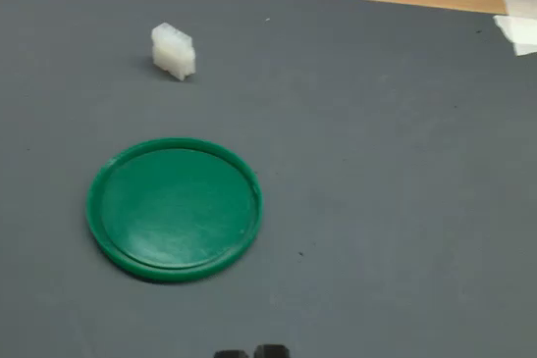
Prompt: Sorting the green lid located at (176, 202) and the white terminal located at (174, 52) by pixel row counted from the top, smallest first, which ends up first in the list: the white terminal located at (174, 52) or the green lid located at (176, 202)?
Response: The white terminal.

Prompt: If you cut the photo in half but wanted to keep the white terminal located at (174, 52), which half would you throw away, left or right?
Response: Right.

